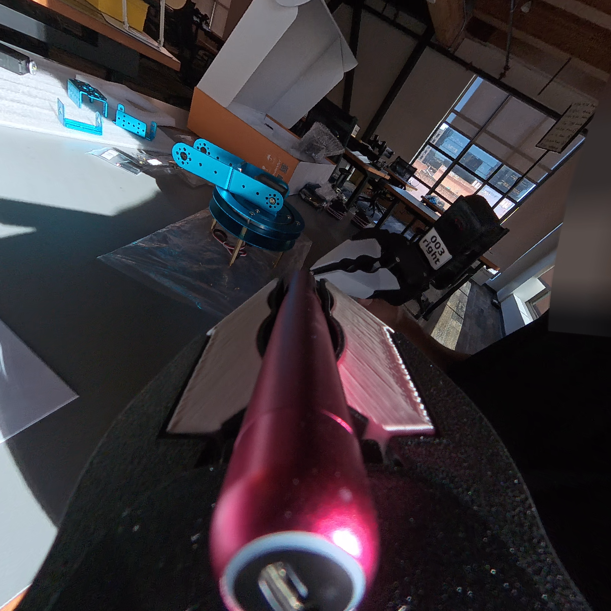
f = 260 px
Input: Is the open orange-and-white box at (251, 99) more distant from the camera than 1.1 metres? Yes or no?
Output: No.
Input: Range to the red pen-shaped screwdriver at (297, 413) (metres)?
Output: About 0.053 metres.
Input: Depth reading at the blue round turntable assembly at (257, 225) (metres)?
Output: About 0.299 metres.
